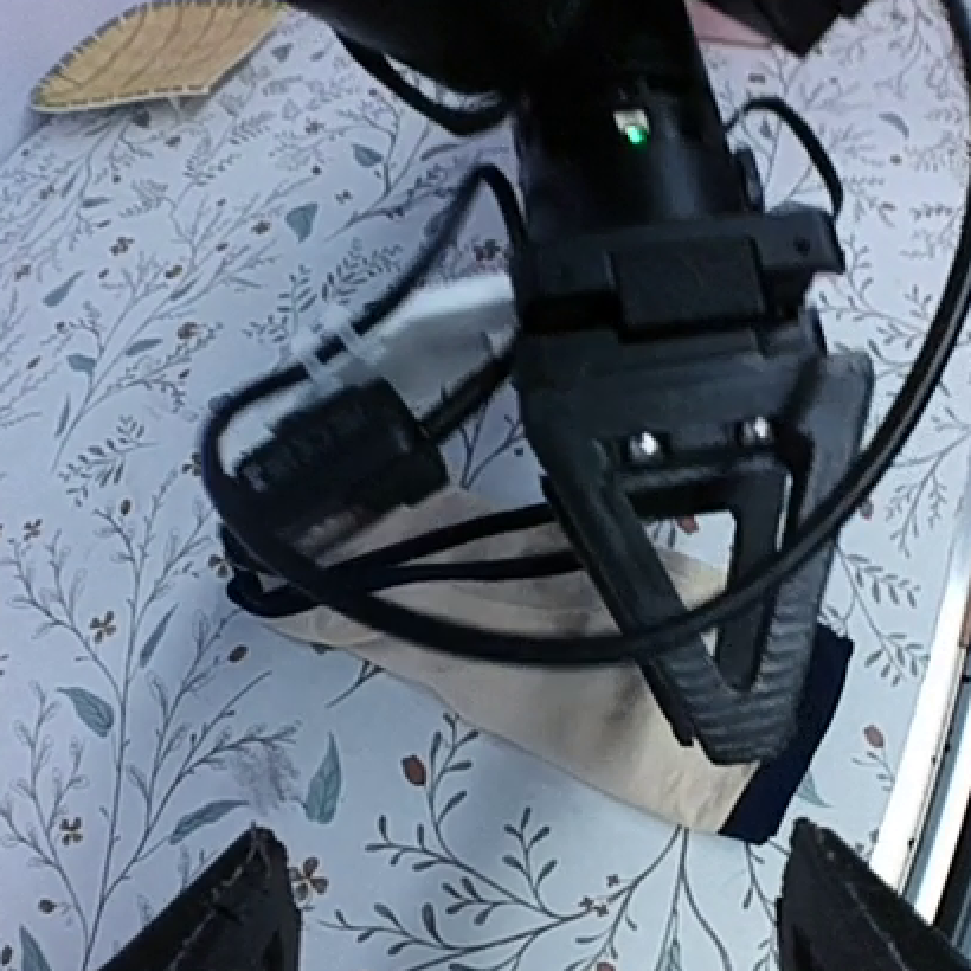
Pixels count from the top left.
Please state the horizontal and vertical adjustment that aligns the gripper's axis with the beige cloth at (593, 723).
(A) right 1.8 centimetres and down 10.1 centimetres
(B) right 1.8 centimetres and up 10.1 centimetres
A
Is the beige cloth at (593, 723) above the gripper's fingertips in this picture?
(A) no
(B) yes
B
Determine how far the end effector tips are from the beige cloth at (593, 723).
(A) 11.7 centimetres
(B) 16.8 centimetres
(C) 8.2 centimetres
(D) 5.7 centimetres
B
